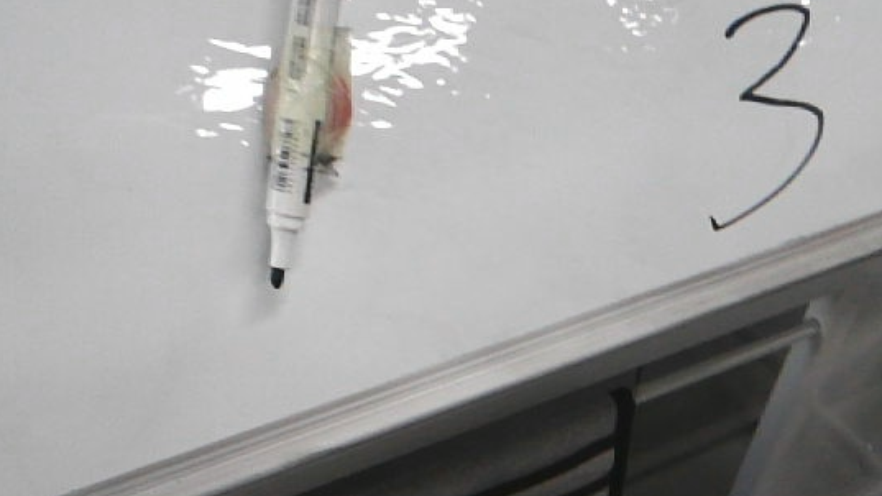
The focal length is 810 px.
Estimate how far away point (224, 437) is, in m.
0.30
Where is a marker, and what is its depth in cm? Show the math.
Position in the image: (304, 68)
Endpoints: (275, 123), (319, 129)
Size in pixels = √((319 − 275)² + (129 − 123)²) = 44 px
Actual size ≈ 1.4 cm
Distance = focal length × actual size / size in pixels = 810 × 1.4 / 44 = 25.8 cm
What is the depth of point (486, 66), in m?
0.31
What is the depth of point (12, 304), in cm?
26.9
